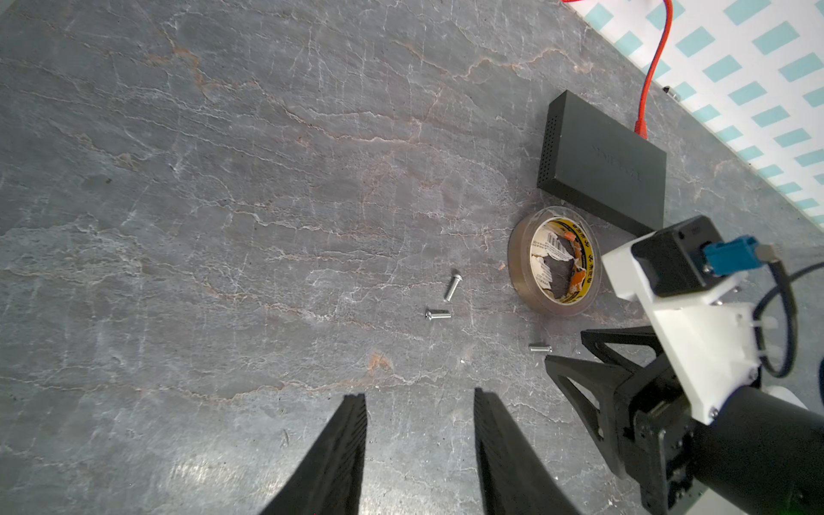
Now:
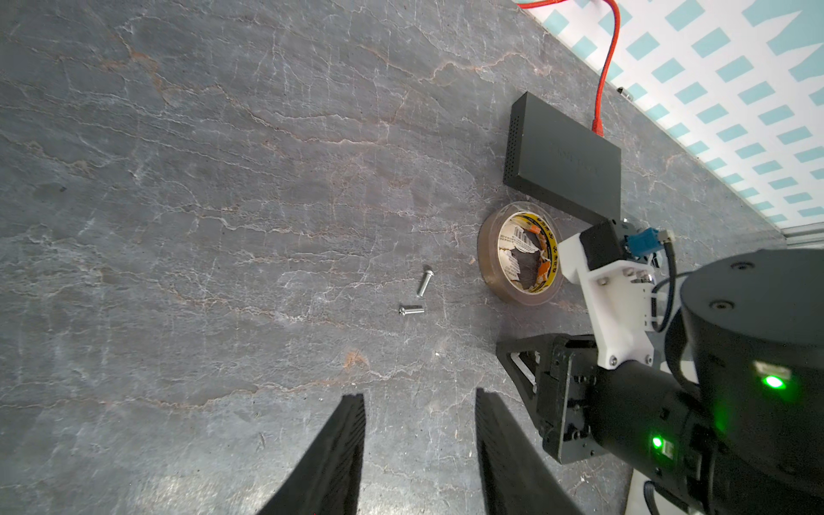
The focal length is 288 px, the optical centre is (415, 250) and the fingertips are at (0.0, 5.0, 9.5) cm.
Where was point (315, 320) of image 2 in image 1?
[341, 320]
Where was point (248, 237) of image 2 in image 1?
[279, 233]
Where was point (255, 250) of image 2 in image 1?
[285, 247]
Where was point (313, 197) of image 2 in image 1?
[343, 195]
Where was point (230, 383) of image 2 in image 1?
[257, 378]
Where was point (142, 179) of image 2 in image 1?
[181, 172]
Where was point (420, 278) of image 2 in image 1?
[447, 282]
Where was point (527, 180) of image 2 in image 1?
[564, 184]
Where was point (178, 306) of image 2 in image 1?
[211, 299]
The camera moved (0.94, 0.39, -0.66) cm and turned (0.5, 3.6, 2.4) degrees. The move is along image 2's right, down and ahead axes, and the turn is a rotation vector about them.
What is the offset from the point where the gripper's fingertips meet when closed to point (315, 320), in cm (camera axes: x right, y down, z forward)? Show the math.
Match in image 1: (341, 320)
Lens distortion: small
With the camera's turn undone = (341, 320) rotated by (-0.5, -3.6, -2.4) degrees = (324, 327)
Disparity in x = 324 − 315 = 9 px, too small to triangulate
Estimated depth ≈ 22.2 cm
Right of the camera ≈ -7.7 cm
Down from the camera ≈ 5.1 cm
Offset = (right, down, depth) − fingertips = (-7.7, 5.1, 22.2) − (0.0, 5.0, 9.5) = (-7.7, 0.1, 12.7) cm
Between the fingers? no
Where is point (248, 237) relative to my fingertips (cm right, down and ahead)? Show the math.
Match in image 1: (279, 233)
Lens distortion: small
With the camera's turn undone = (279, 233) rotated by (-0.5, -3.6, -2.4) degrees = (256, 241)
Disparity in x = 256 − 248 = 8 px, too small to triangulate
Estimated depth ≈ 21.4 cm
Right of the camera = (x − centre x) × depth / focal length = (248 − 415) × 21.4 / 288 = -12.4 cm
Down from the camera = (y − centre y) × depth / focal length = (237 − 250) × 21.4 / 288 = -1.0 cm
Offset = (right, down, depth) − fingertips = (-12.4, -1.0, 21.4) − (0.0, 5.0, 9.5) = (-12.4, -6.0, 11.9) cm
Between the fingers? no
